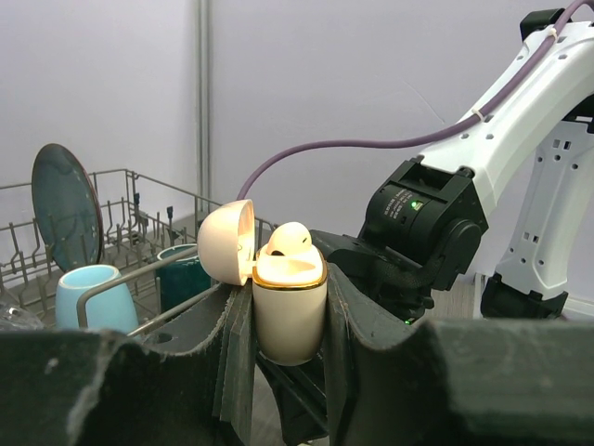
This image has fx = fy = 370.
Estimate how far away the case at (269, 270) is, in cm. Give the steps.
Physical span ≈ 4.9 cm
Opposite edges: (224, 204), (320, 343)
Span in pixels = √((320 − 224)² + (343 − 204)²) = 169 px
Distance from the camera = focal length × physical span ÷ span in pixels = 370 × 4.9 ÷ 169 = 10.7 cm
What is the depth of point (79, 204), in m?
0.526
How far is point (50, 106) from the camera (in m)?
0.629
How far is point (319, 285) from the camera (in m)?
0.103
